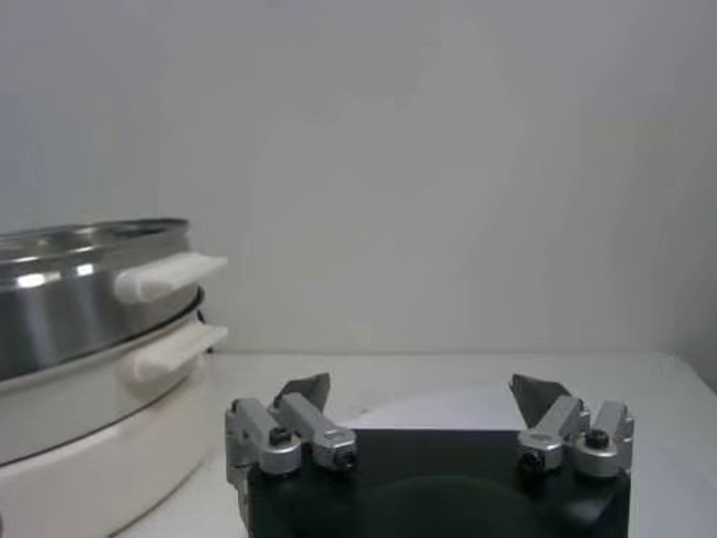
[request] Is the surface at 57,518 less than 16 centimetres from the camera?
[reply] No.
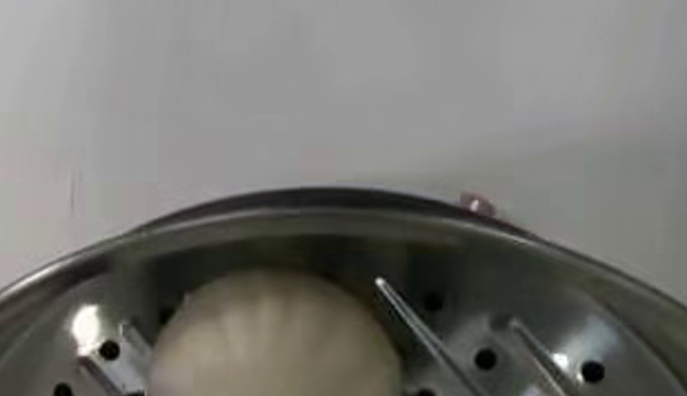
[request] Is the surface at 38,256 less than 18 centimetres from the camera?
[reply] No.
